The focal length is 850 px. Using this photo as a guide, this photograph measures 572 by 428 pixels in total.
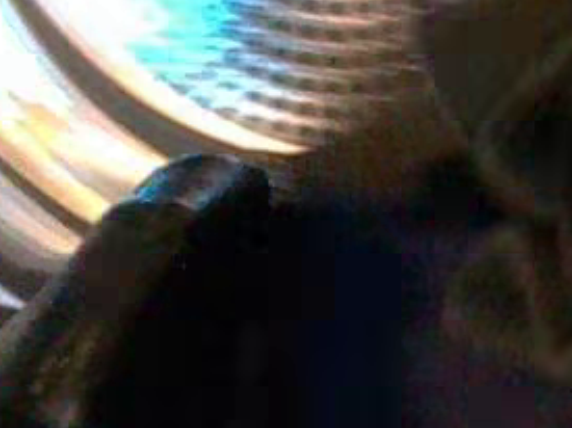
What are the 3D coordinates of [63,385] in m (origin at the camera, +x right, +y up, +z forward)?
(-0.017, -0.013, 0.069)

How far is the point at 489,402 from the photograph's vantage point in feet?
0.285

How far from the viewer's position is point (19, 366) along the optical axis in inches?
2.77

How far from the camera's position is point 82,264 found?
0.075 metres

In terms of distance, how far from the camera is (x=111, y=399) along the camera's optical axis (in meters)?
0.069

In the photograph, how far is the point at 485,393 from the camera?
8.7 centimetres

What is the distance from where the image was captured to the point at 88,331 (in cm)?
7.2

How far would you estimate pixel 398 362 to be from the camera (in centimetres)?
9.1

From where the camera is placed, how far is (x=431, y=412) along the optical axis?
0.088 meters

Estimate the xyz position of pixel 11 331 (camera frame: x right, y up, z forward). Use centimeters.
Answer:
(-2.2, -0.9, 7.4)

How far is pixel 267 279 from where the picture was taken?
94 mm

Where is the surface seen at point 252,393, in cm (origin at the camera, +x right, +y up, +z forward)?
(-0.3, -1.9, 9.2)
